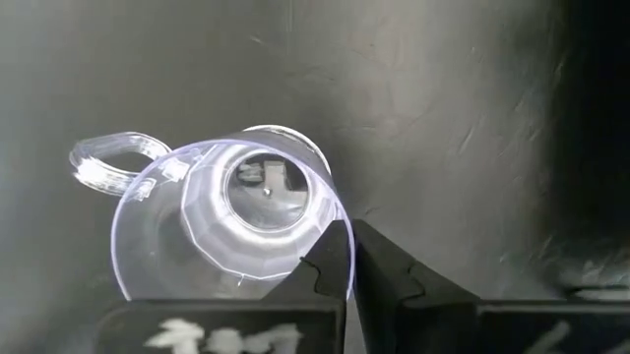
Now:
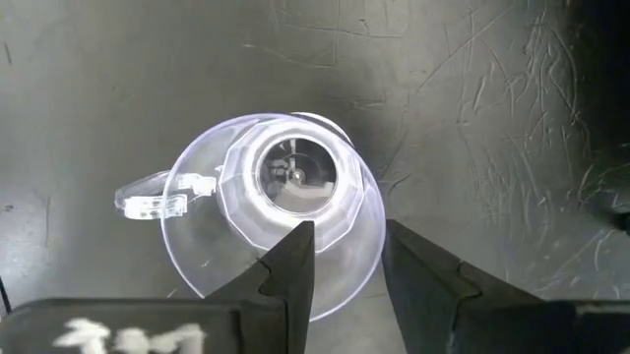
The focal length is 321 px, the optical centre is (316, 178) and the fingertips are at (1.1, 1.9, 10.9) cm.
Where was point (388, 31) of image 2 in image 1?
[396, 62]
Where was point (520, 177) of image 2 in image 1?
[490, 230]
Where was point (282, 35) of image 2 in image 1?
[291, 39]
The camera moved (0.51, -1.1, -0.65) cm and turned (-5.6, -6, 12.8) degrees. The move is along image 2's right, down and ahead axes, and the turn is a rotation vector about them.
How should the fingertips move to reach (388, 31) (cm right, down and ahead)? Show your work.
Match in image 1: (396, 62)
Lens distortion: small
Corrected for the turn = (396, 62) rotated by (5.6, 6, -12.8) degrees = (403, 1)
Shift in y = 1 - 31 = -30 px
Pixels from centre = 1 - 178 = -177 px
Depth = (focal length × move down - pixels from centre × move ahead) / shift = (321 × (-1.1) - (-177) × (-0.65)) / (-30) = (-353.1 - 115.05) / (-30) = -468.15 / (-30) = 15.6 cm
Right of the camera = (x - centre x) × depth / focal length = (388 - 316) × 15.6 / 321 = 3.5 cm
Down from the camera = (y - centre y) × depth / focal length = (31 - 178) × 15.6 / 321 = -7.1 cm
From the fingertips = (right, down, depth) - fingertips = (3.5, -7.1, 15.6) - (1.1, 1.9, 10.9) = (2.4, -9.0, 4.7) cm
If I closed now, would that point be between the fingertips? no
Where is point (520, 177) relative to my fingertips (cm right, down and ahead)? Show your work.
Match in image 1: (490, 230)
Lens distortion: small
Corrected for the turn = (490, 230) rotated by (5.6, 6, -12.8) degrees = (539, 155)
Shift in y = 155 - 177 = -22 px
Pixels from centre = 155 - 178 = -23 px
Depth = (focal length × move down - pixels from centre × move ahead) / shift = (321 × (-1.1) - (-23) × (-0.65)) / (-22) = (-353.1 - 14.95) / (-22) = -368.05 / (-22) = 16.7 cm
Right of the camera = (x - centre x) × depth / focal length = (520 - 316) × 16.7 / 321 = 10.6 cm
Down from the camera = (y - centre y) × depth / focal length = (177 - 178) × 16.7 / 321 = -0.1 cm
From the fingertips = (right, down, depth) - fingertips = (10.6, -0.1, 16.7) - (1.1, 1.9, 10.9) = (9.5, -2.0, 5.8) cm
If I closed now, would that point be between the fingertips? no
